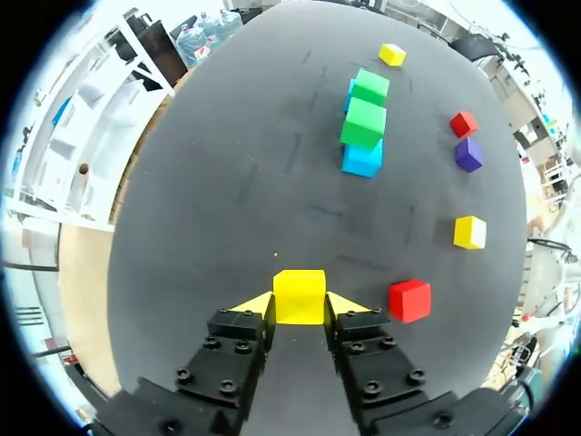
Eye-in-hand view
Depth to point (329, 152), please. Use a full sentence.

Seen from the camera, point (329, 152) lies at a depth of 180 millimetres.

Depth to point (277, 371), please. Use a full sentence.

Seen from the camera, point (277, 371) lies at a depth of 147 millimetres.

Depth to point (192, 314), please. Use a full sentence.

Seen from the camera, point (192, 314) lies at a depth of 157 millimetres.

